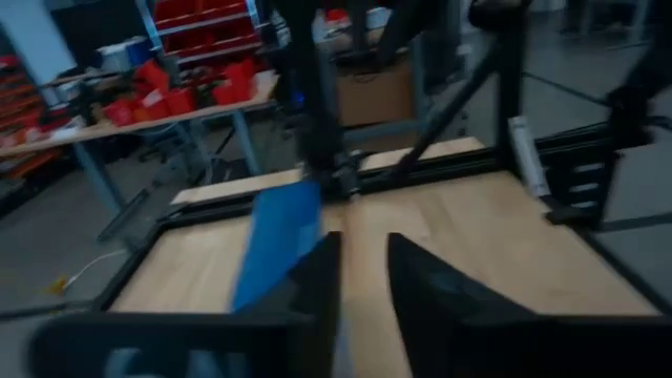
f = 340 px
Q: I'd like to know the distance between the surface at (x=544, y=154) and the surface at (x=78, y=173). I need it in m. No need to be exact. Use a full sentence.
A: The Euclidean distance from the surface at (x=544, y=154) to the surface at (x=78, y=173) measures 4.9 metres.
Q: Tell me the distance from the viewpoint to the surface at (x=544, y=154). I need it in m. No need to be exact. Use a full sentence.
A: The camera sees the surface at (x=544, y=154) at a depth of 0.7 metres.
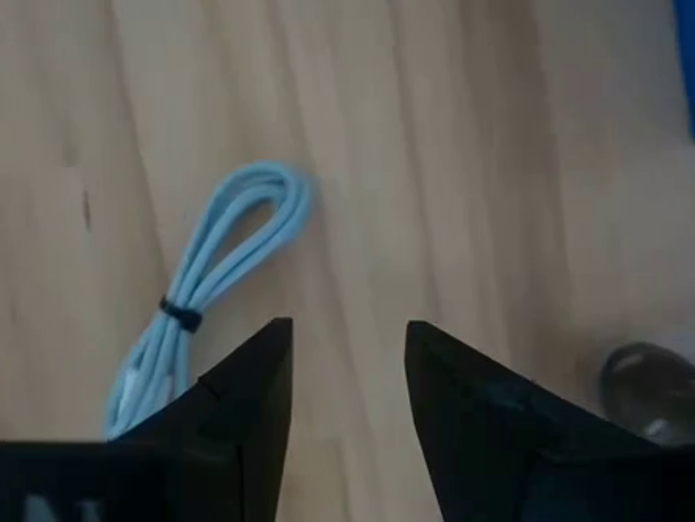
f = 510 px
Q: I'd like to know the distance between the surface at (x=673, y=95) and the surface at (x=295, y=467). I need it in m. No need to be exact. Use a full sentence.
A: The Euclidean distance from the surface at (x=673, y=95) to the surface at (x=295, y=467) measures 0.2 metres.
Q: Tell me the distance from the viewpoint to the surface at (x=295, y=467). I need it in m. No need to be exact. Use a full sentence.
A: The camera sees the surface at (x=295, y=467) at a depth of 0.2 metres.
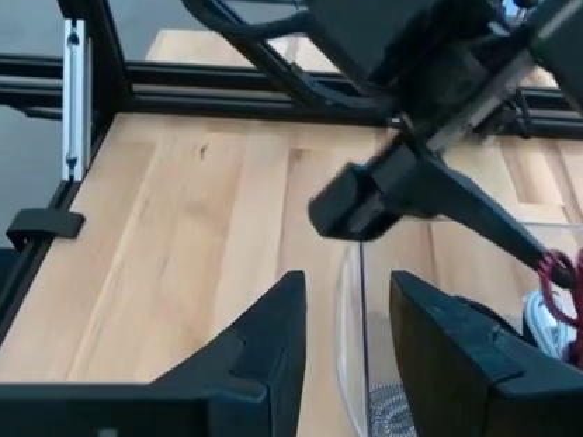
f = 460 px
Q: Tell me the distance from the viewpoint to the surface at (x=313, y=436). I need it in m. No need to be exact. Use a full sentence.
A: The camera sees the surface at (x=313, y=436) at a depth of 0.3 metres.
